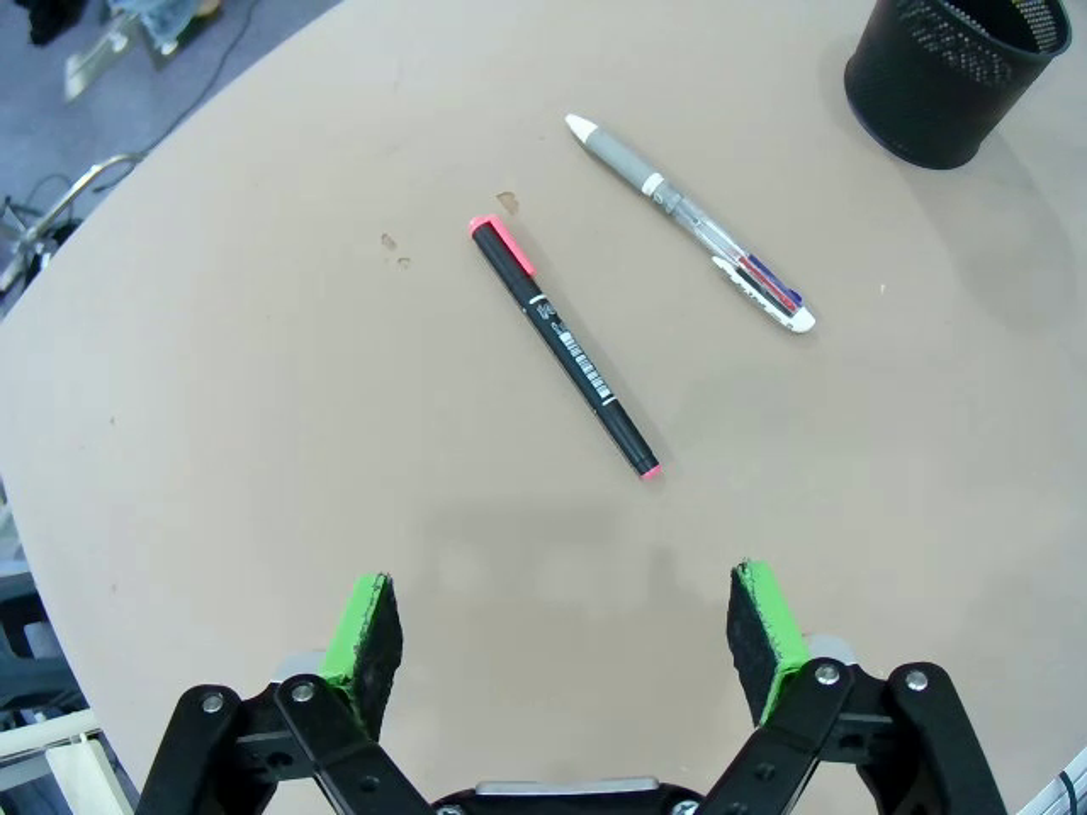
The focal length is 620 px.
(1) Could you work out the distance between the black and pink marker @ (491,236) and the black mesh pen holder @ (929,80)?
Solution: The distance is about 0.200 metres.
